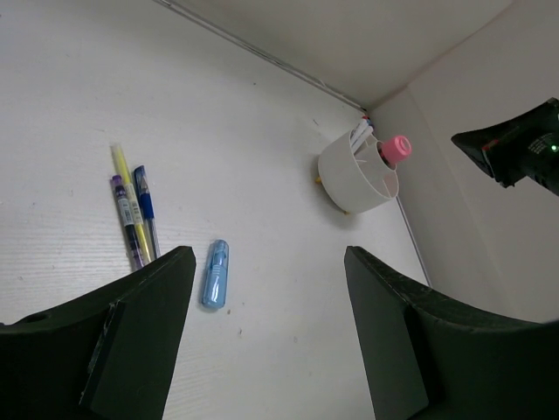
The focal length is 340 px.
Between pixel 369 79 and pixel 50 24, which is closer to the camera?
pixel 50 24

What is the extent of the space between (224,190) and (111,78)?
0.194 meters

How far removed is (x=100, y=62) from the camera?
16.29 inches

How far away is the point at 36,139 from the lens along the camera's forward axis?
1.071 feet

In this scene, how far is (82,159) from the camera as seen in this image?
350 millimetres

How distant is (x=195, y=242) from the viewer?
0.404m

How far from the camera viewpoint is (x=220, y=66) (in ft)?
1.903

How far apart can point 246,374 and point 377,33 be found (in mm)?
733

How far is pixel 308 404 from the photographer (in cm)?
42.2

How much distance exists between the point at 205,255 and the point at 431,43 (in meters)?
0.761

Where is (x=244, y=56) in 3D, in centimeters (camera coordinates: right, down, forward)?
(-7.2, -30.0, 64.4)

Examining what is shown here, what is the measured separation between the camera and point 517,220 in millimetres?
736

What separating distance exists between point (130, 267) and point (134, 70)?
26.8cm

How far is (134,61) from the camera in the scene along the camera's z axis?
0.452 meters

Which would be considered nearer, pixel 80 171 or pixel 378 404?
pixel 378 404

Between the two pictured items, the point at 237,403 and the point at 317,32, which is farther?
the point at 317,32

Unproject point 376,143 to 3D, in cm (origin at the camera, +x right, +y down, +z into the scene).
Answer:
(16.2, -12.3, 58.9)
